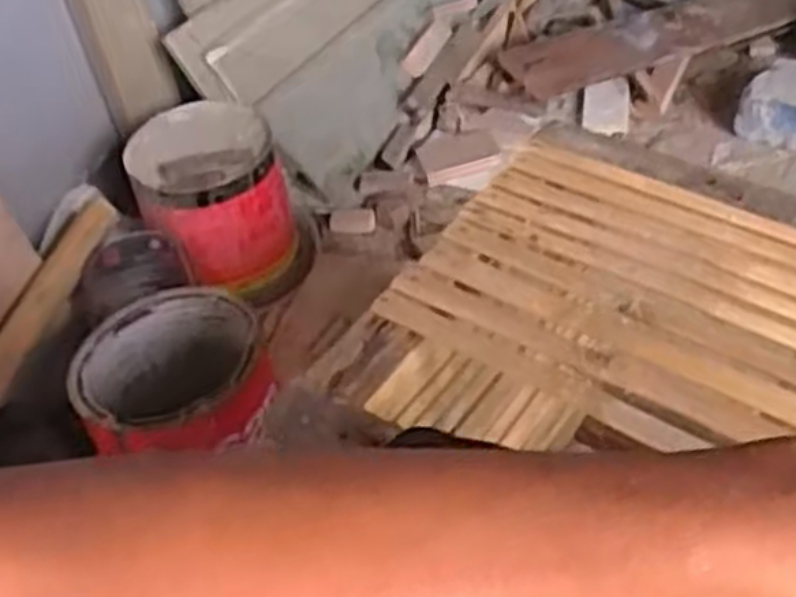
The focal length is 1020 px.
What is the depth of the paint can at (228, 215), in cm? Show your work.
Endpoints: (184, 103), (259, 305)
Real size ≈ 23.1 cm
Size in pixels = √((259 − 184)² + (305 − 103)²) = 215 px
Distance from the camera = focal length × real size ÷ size in pixels = 1020 × 23.1 ÷ 215 = 109.6 cm
